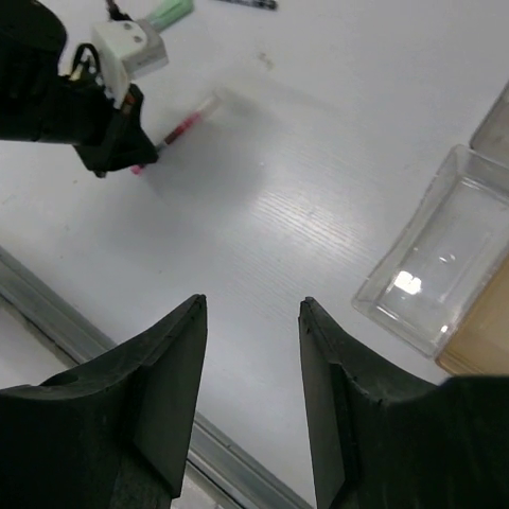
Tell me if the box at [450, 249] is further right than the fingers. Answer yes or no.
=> Yes
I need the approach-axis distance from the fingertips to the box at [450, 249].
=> 0.172 m
